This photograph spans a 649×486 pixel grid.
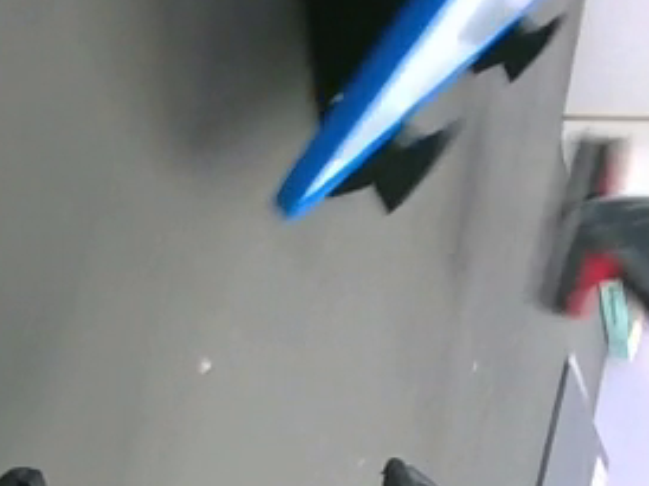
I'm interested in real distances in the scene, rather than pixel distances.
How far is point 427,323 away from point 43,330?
248 mm

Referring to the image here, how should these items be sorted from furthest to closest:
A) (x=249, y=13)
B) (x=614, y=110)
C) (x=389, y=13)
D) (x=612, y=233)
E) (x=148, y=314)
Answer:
1. (x=614, y=110)
2. (x=612, y=233)
3. (x=389, y=13)
4. (x=249, y=13)
5. (x=148, y=314)

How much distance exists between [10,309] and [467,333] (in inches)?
12.73

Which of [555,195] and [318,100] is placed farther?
[555,195]

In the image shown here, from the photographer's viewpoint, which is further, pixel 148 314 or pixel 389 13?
pixel 389 13

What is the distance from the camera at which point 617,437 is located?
983 millimetres

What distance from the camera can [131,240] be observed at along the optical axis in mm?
196

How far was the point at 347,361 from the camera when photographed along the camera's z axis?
31.9 centimetres

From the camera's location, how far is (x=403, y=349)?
373mm

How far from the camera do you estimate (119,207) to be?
19.1cm

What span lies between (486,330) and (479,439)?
6.4cm

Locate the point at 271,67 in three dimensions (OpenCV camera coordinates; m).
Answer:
(-0.015, -0.045, 0.249)

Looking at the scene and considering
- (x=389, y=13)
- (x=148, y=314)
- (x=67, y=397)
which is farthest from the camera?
(x=389, y=13)

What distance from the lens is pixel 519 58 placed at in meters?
0.407

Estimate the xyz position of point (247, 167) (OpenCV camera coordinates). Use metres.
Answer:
(-0.020, -0.019, 0.241)

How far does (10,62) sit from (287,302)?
5.07 inches

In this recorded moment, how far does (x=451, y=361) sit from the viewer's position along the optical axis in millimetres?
438

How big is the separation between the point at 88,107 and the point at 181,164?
1.41 inches

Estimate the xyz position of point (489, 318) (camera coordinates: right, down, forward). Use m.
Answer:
(0.084, 0.041, 0.495)

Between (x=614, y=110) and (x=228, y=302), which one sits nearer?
(x=228, y=302)

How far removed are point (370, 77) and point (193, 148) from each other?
0.057 meters

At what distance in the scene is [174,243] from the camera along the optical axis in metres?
0.212

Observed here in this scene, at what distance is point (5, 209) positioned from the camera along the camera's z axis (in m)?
0.160
